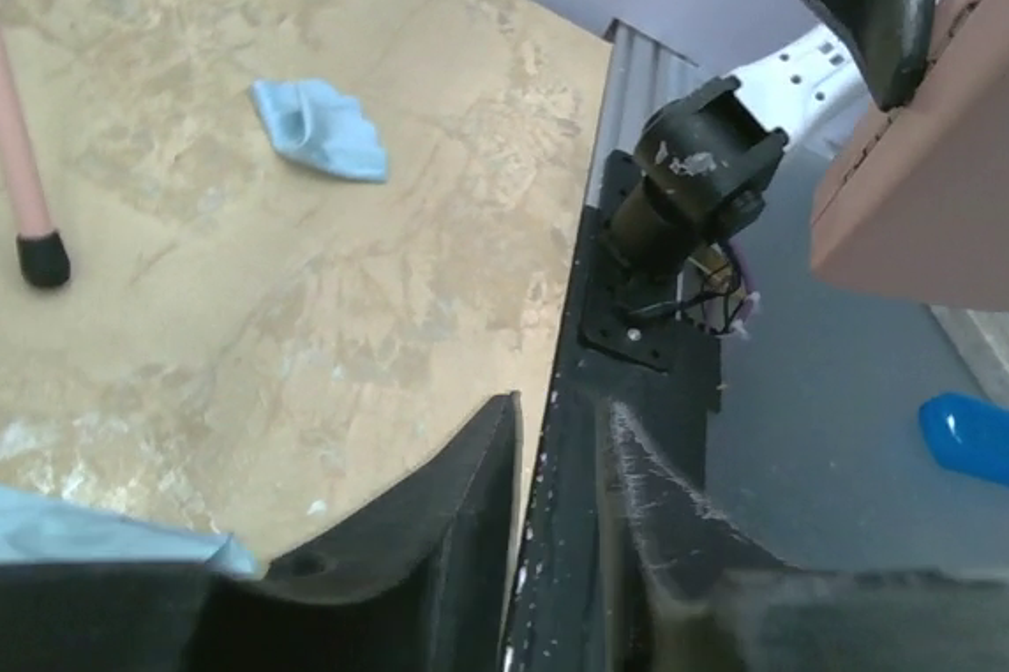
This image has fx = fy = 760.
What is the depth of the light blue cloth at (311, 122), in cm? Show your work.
True size ~ 8.2 cm
Endpoints: (255, 103), (380, 145)
Apparent size = sqrt((380 - 255)**2 + (145 - 103)**2) = 132 px
Depth = focal length * true size / apparent size = 760 * 8.2 / 132 = 47.2 cm
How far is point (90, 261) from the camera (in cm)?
38.4
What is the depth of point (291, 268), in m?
0.439
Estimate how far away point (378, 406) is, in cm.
41.8
